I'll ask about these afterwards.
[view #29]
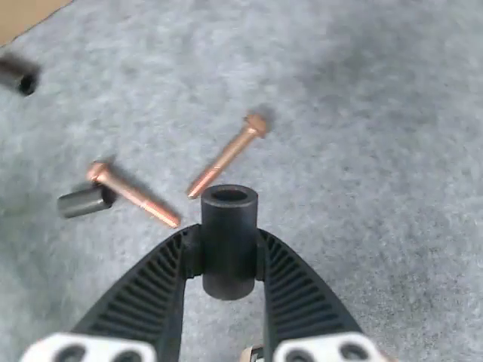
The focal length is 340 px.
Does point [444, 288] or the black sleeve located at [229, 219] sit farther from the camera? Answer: Point [444, 288].
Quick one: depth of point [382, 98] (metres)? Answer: 0.228 metres.
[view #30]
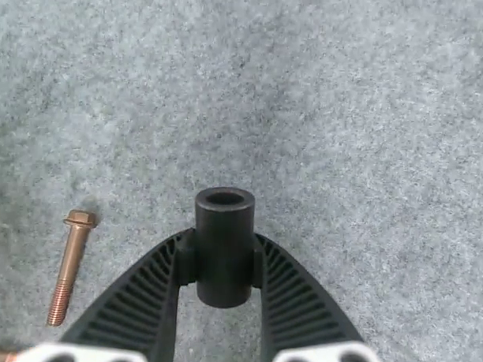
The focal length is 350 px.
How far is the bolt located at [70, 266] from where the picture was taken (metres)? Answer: 0.237 metres.
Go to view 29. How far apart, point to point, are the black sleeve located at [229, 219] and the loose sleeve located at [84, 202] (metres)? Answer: 0.176 metres.
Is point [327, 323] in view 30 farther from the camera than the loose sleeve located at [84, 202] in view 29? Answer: No.
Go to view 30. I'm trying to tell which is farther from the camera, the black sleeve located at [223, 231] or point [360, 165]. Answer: Point [360, 165].
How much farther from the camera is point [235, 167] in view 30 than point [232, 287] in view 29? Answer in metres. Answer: 0.130 metres.
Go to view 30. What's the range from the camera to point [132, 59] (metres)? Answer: 0.272 metres.
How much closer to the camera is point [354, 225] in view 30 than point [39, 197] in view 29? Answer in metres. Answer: 0.037 metres.
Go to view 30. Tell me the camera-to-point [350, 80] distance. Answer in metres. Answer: 0.247 metres.
